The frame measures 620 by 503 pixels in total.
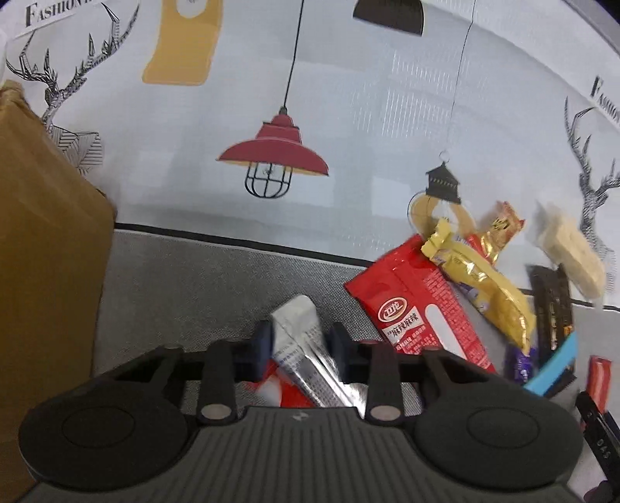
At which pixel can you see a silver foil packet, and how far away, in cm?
[298,332], 16.2 cm

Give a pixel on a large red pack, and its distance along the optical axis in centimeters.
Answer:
[419,309], 17.3 centimeters

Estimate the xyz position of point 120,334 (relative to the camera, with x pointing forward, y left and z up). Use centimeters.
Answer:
(16.1, 12.2, -5.1)

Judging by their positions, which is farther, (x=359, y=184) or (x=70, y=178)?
(x=359, y=184)

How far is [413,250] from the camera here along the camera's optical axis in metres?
0.19

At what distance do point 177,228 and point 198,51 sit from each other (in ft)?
0.51

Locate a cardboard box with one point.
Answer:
(46, 240)

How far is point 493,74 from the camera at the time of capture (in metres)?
0.17

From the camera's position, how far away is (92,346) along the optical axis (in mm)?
151

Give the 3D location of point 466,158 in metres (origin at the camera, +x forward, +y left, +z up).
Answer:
(0.210, -0.142, 0.086)

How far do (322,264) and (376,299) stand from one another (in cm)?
4.2

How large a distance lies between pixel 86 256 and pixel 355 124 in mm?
214

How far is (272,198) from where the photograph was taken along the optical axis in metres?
0.20

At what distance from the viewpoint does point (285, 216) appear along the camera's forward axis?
193 mm

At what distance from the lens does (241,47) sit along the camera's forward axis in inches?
7.33

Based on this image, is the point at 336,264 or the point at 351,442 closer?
the point at 351,442

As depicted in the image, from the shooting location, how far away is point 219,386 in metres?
0.07

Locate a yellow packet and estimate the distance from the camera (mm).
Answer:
[484,279], 170 mm

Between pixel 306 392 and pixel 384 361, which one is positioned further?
pixel 306 392

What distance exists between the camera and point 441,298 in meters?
0.18

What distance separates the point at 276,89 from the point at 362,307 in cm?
17.7
